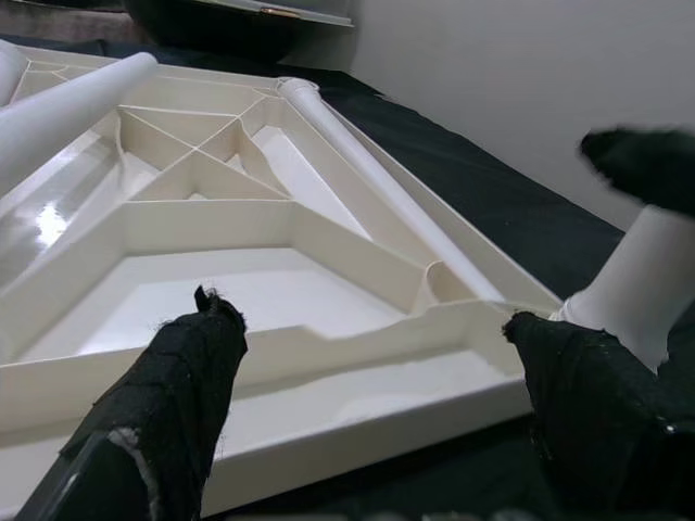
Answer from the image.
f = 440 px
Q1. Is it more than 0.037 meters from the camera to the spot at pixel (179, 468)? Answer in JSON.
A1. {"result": true}

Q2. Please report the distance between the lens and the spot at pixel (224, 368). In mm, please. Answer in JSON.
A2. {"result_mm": 89}

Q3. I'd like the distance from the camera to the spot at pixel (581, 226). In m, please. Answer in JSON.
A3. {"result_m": 0.44}

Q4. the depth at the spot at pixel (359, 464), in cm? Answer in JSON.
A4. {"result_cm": 17}

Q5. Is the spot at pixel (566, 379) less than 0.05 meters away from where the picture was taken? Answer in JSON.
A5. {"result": false}

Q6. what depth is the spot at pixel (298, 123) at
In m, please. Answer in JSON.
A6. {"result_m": 0.46}

